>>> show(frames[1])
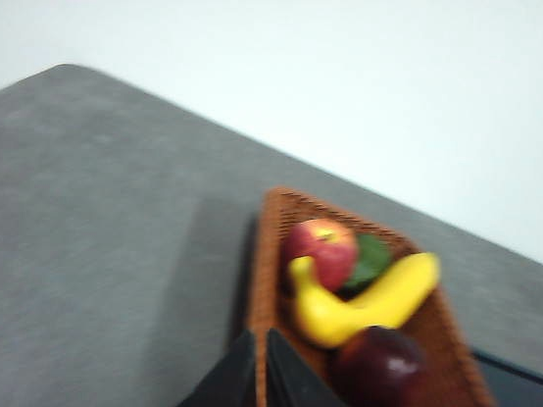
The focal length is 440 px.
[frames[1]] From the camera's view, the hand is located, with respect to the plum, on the left.
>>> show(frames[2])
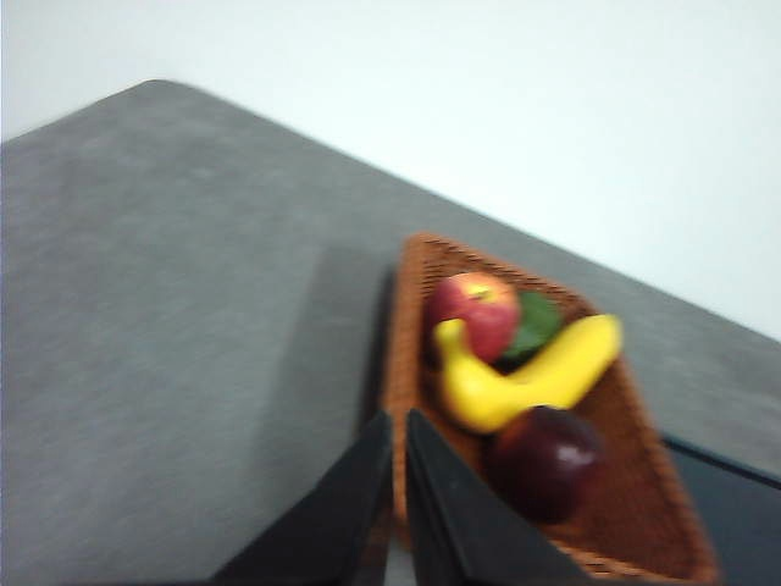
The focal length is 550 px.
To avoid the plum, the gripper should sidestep left.
